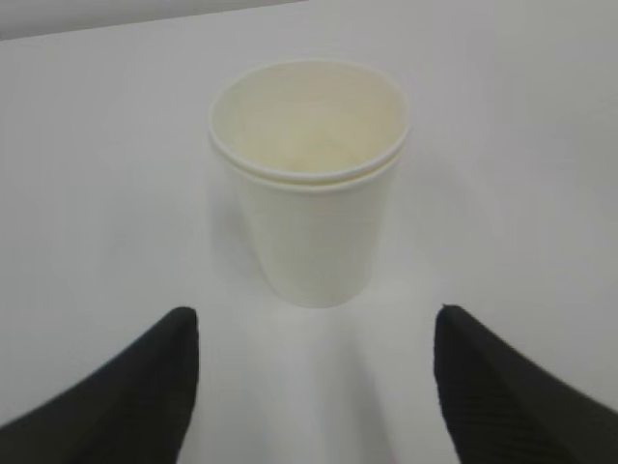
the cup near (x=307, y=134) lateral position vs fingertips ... 0.4 centimeters left
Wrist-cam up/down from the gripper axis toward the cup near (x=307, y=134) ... up
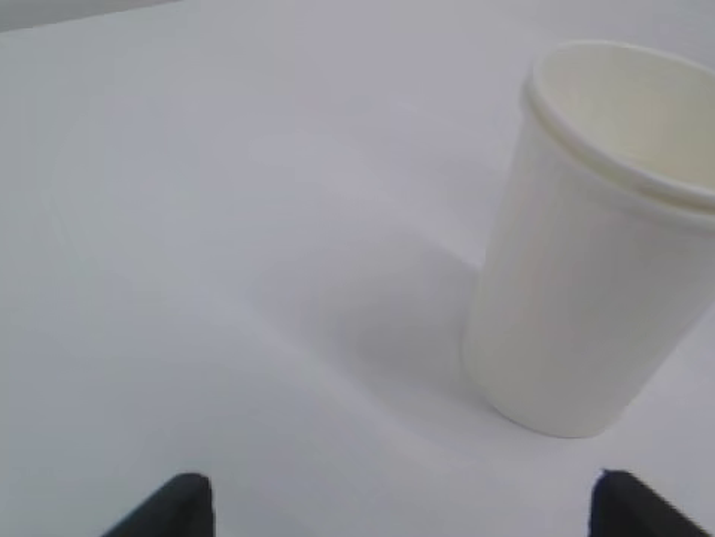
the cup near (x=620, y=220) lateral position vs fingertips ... 4.5 centimeters right
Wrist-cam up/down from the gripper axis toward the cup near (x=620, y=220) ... up
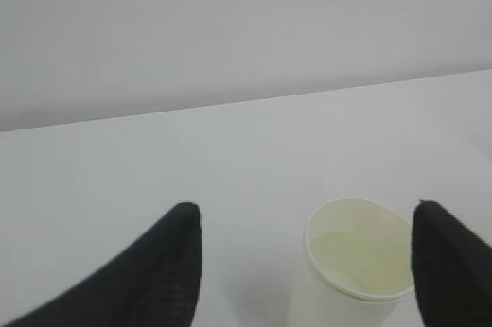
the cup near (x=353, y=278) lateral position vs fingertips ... 3.4 centimeters right
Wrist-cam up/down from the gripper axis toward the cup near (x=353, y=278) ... down
